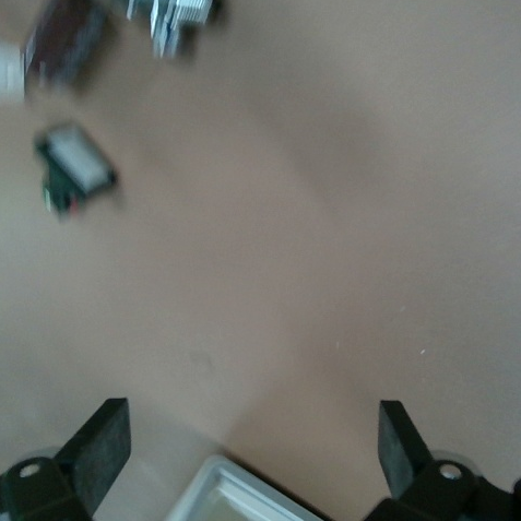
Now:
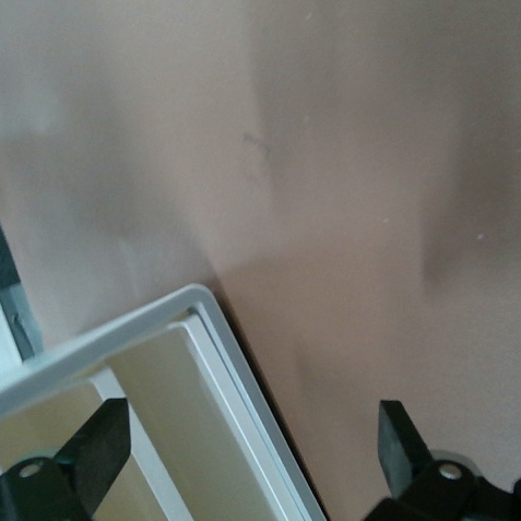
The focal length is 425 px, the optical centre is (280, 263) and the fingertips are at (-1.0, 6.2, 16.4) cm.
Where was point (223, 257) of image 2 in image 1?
[216, 429]
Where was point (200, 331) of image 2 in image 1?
[232, 488]
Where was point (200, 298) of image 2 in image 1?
[218, 465]
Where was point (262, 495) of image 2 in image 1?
out of view
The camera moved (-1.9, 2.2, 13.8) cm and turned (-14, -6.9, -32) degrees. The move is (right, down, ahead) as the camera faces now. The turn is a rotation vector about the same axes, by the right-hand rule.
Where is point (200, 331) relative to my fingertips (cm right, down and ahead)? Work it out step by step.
Same point in image 1: (232, 488)
Lens distortion: small
With the camera's turn undone = (232, 488) rotated by (14, 6.9, 32) degrees = (209, 331)
Disparity in x = 209 - 200 = 9 px, too small to triangulate
Depth by eye ≈ 28.7 cm
Right of the camera = (x - centre x) × depth / focal length = (200 - 280) × 28.7 / 425 = -5.4 cm
Down from the camera = (y - centre y) × depth / focal length = (331 - 263) × 28.7 / 425 = 4.6 cm
From the fingertips = (right, down, depth) - fingertips = (-5.4, 4.6, 28.7) - (-1.0, 6.2, 16.4) = (-4.4, -1.6, 12.3) cm
Between the fingers? no
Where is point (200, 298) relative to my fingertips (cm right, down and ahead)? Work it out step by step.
Same point in image 1: (218, 465)
Lens distortion: small, but the point shifts too little to triangulate reliably
Depth by eye ≈ 28.7 cm
Right of the camera = (x - centre x) × depth / focal length = (200 - 280) × 28.7 / 425 = -5.4 cm
Down from the camera = (y - centre y) × depth / focal length = (298 - 263) × 28.7 / 425 = 2.4 cm
From the fingertips = (right, down, depth) - fingertips = (-5.4, 2.4, 28.7) - (-1.0, 6.2, 16.4) = (-4.4, -3.8, 12.3) cm
Between the fingers? no
